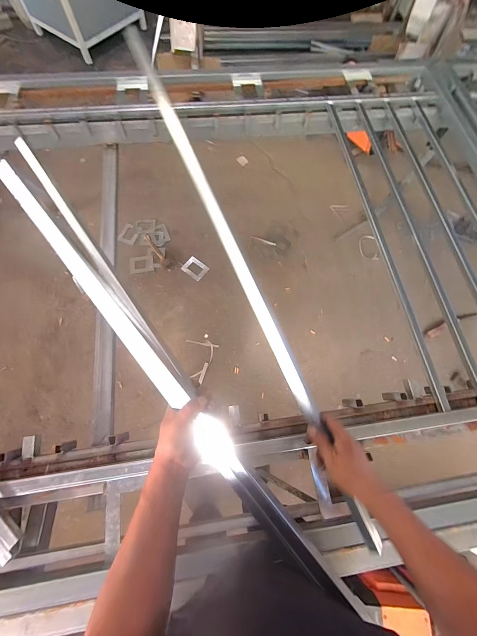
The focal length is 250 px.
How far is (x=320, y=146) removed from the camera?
2.042 meters

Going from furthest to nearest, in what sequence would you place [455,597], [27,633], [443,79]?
[443,79]
[27,633]
[455,597]

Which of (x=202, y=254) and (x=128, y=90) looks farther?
(x=202, y=254)

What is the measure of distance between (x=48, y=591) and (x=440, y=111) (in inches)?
77.96

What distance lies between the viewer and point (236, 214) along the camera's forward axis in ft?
7.027

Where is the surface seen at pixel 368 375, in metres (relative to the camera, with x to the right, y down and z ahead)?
(0.796, 0.356, 1.560)

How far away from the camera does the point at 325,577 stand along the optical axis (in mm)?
356

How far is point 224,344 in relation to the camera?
154.1 cm

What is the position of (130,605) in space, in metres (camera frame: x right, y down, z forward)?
(-0.129, 0.343, 0.303)

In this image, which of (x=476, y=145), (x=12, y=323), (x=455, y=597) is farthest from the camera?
(x=12, y=323)

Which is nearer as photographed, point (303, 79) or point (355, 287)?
point (303, 79)

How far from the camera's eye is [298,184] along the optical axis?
2.024m

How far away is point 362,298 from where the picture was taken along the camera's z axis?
1704mm

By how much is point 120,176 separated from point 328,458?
7.384ft

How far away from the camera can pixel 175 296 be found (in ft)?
5.414

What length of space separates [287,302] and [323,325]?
0.275 meters

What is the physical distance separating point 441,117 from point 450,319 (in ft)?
3.165

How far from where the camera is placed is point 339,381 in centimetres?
156.1

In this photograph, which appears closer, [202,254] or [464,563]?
[464,563]

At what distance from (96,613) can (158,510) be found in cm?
11.6

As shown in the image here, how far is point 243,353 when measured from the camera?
59.27 inches

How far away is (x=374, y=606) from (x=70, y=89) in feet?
8.236

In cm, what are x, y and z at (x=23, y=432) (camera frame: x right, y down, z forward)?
(-116.3, 61.8, 137.1)
